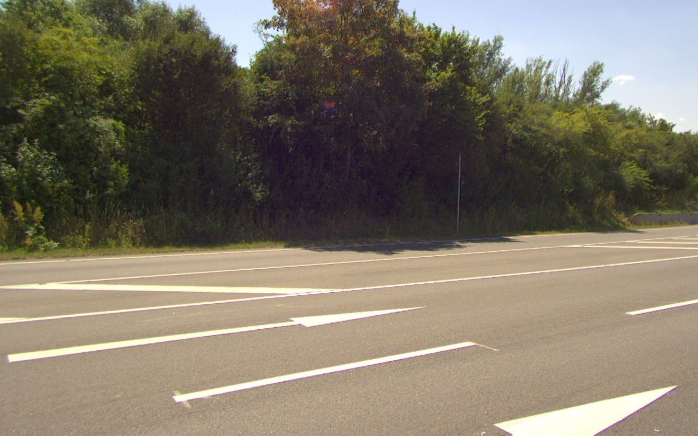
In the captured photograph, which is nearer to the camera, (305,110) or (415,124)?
(305,110)

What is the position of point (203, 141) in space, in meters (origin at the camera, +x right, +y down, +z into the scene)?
(-5.34, -2.71, 18.70)

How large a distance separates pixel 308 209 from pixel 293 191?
36.5 inches

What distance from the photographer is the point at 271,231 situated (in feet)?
61.0

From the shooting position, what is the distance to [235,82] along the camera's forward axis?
19.0m

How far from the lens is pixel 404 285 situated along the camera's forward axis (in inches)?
339

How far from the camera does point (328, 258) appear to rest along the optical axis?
12.2 m

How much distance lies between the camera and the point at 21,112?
52.1 ft

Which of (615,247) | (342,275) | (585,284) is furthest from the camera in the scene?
(615,247)

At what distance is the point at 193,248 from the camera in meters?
14.0

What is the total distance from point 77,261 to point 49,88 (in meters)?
8.45

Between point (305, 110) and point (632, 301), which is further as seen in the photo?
point (305, 110)

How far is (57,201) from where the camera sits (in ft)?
49.8

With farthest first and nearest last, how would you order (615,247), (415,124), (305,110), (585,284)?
(415,124) > (305,110) > (615,247) > (585,284)

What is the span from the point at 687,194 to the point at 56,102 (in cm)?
4624

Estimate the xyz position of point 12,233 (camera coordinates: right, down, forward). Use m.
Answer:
(-9.50, 0.42, 14.38)

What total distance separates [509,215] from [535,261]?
51.3ft

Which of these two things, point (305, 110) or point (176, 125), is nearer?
point (176, 125)

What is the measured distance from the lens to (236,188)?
18572 millimetres

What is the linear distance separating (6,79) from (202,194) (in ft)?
23.9

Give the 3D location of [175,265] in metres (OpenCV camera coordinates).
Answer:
(-3.62, 0.94, 10.66)

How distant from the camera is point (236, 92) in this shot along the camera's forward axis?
19452 mm

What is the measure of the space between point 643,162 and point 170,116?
123ft
